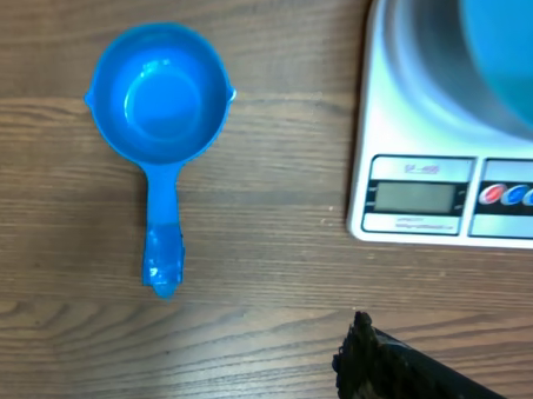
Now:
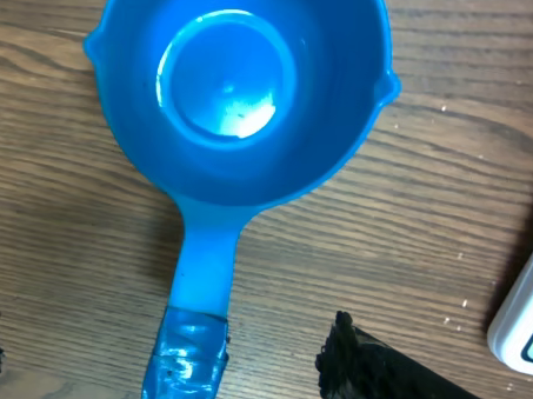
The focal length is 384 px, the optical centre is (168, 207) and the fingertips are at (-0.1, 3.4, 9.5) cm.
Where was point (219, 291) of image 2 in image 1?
[171, 209]
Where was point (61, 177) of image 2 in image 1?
[80, 175]
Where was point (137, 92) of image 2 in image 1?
[114, 118]
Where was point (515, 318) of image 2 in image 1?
[353, 208]
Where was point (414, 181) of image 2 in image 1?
[281, 141]
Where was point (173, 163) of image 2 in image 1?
[138, 151]
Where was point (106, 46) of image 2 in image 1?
[95, 97]
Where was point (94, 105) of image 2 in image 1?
[93, 131]
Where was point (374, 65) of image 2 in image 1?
[223, 84]
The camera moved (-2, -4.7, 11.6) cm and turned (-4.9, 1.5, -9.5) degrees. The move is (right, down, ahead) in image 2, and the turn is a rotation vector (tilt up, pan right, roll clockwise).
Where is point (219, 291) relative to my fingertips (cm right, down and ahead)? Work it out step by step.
Same point in image 1: (171, 209)
Lens distortion: small
Without the rotation = (171, 209) rotated by (4.9, -1.5, 9.5) degrees = (163, 176)
Disparity in y = 176 - 291 = -115 px
Pixels from centre = 176 - 207 = -31 px
Depth = (focal length · move down - pixels from centre · move ahead) / disparity = (384 · (-4.7) - (-31) · 11.6) / (-115) = (-1804.8 - (-359.6)) / (-115) = -1445.2 / (-115) = 12.6 cm
Right of the camera = (x - centre x) · depth / focal length = (219 - 168) · 12.6 / 384 = 1.7 cm
Down from the camera = (y - centre y) · depth / focal length = (291 - 207) · 12.6 / 384 = 2.8 cm
Offset = (right, down, depth) - fingertips = (1.7, 2.8, 12.6) - (-0.1, 3.4, 9.5) = (1.8, -0.6, 3.1) cm
Between the fingers? no
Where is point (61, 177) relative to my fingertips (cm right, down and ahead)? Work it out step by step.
Same point in image 1: (80, 175)
Lens distortion: small
Without the rotation = (80, 175) rotated by (4.9, -1.5, 9.5) degrees = (78, 126)
Disparity in y = 126 - 177 = -51 px
Pixels from centre = 126 - 207 = -81 px
Depth = (focal length · move down - pixels from centre · move ahead) / disparity = (384 · (-4.7) - (-81) · 11.6) / (-51) = (-1804.8 - (-939.6)) / (-51) = -865.2 / (-51) = 17.0 cm
Right of the camera = (x - centre x) · depth / focal length = (61 - 168) · 17.0 / 384 = -4.7 cm
Down from the camera = (y - centre y) · depth / focal length = (177 - 207) · 17.0 / 384 = -1.3 cm
Offset = (right, down, depth) - fingertips = (-4.7, -1.3, 17.0) - (-0.1, 3.4, 9.5) = (-4.6, -4.7, 7.5) cm
Between the fingers? no
